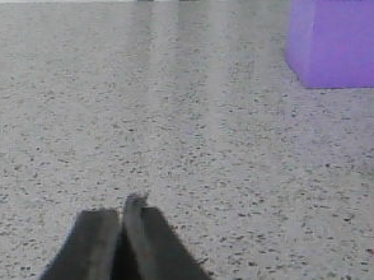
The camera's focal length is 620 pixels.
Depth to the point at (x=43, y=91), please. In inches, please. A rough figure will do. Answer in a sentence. Seen from the camera, the point at (x=43, y=91) lies at a depth of 16 inches.
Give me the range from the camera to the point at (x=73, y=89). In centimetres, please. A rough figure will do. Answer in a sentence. The depth of the point at (x=73, y=89) is 41 centimetres.
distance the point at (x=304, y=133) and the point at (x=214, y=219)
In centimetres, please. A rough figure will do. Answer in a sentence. The 3D distance between the point at (x=304, y=133) and the point at (x=214, y=219) comes to 10 centimetres.
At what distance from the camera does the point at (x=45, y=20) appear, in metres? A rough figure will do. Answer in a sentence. The z-distance from the camera to the point at (x=45, y=20) is 0.56 metres.
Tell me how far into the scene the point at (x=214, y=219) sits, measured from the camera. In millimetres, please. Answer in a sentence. The point at (x=214, y=219) has a depth from the camera of 280 millimetres.
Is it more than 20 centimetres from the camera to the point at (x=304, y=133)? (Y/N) Y
